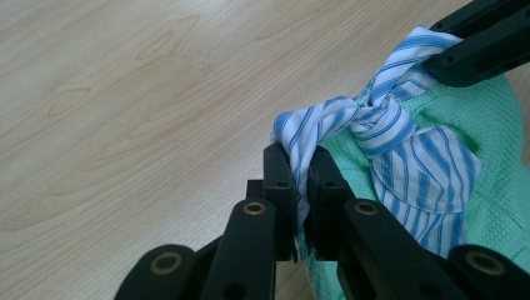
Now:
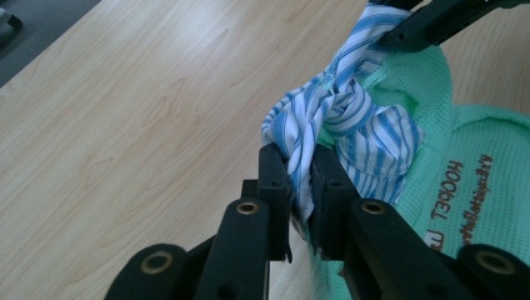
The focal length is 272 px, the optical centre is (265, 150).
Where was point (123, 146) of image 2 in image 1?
[106, 78]
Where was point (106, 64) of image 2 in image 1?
out of view
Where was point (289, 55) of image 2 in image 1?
[329, 23]
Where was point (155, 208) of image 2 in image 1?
[134, 162]
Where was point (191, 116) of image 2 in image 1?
[200, 63]
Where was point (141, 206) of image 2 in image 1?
[117, 156]
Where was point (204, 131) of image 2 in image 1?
[212, 85]
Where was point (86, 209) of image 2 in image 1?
[44, 143]
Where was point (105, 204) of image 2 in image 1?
[70, 143]
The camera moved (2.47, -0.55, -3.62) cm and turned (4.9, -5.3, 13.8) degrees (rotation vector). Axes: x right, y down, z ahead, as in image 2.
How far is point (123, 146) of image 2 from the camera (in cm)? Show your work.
Match in image 1: (106, 78)
Lens distortion: small
With the camera's turn undone = (106, 78) rotated by (-4.9, 5.3, -13.8) degrees = (131, 139)
Parallax in x = 131 - 123 = 8 px, too small to triangulate
Depth by eye: about 24.1 cm
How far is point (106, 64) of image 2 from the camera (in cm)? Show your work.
Match in image 1: out of view, so can't triangulate
Depth by eye: about 28.9 cm
